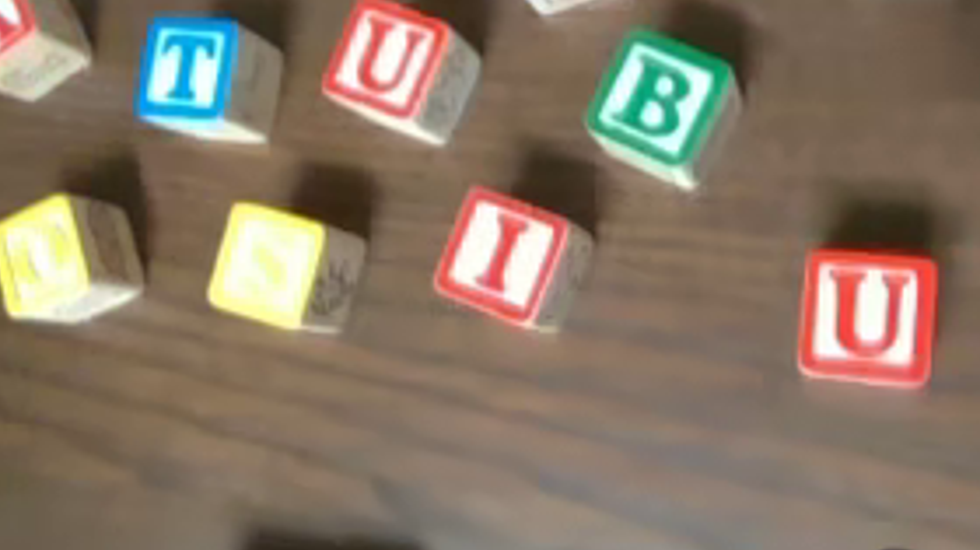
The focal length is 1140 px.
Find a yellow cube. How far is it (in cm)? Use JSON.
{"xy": [288, 271], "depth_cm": 31.7}
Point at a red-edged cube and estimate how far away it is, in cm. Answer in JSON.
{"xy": [869, 289], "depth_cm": 27.4}
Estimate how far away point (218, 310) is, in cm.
35.6
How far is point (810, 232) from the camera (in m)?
0.309
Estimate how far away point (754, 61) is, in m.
0.319
